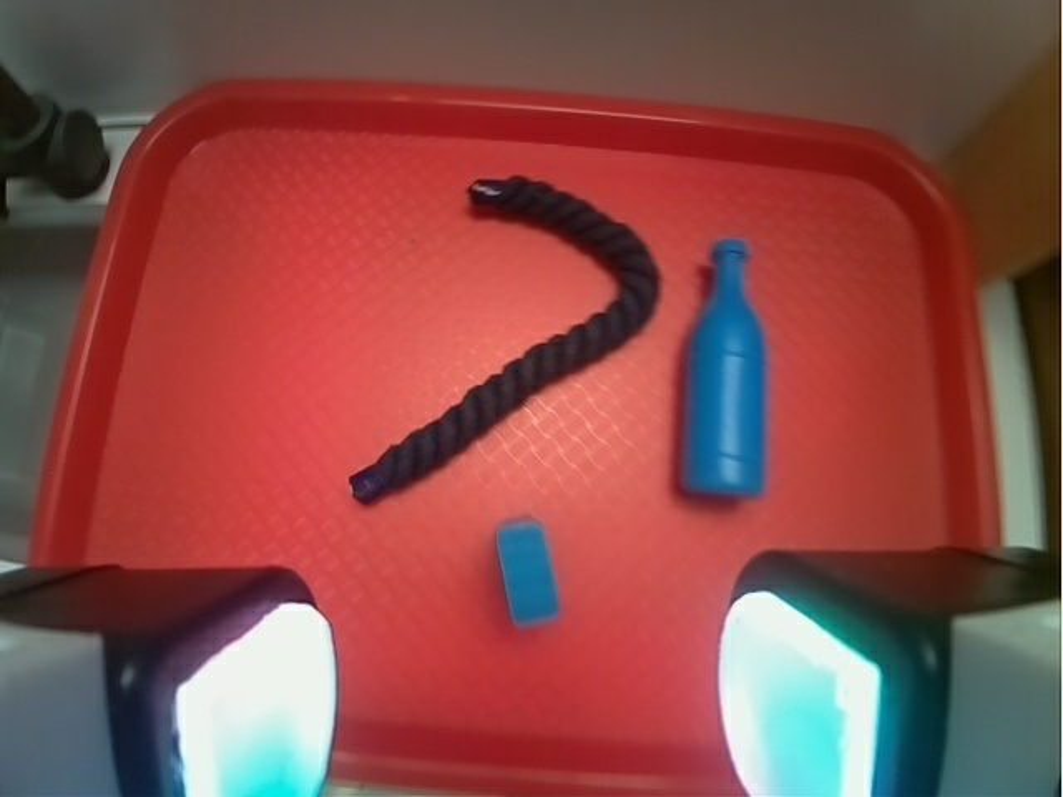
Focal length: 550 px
### Could you tell me how long the blue block seen at x=530, y=573 is in the real world? A rough figure will do. Tell me briefly.
Along its longest axis, the blue block seen at x=530, y=573 measures 3cm.

### In this image, is the blue block seen at x=530, y=573 narrower than 3.9cm? True or false?
true

### The blue block seen at x=530, y=573 — depth? A rough figure will do. Tell me briefly.
From the lens, the blue block seen at x=530, y=573 is about 17cm away.

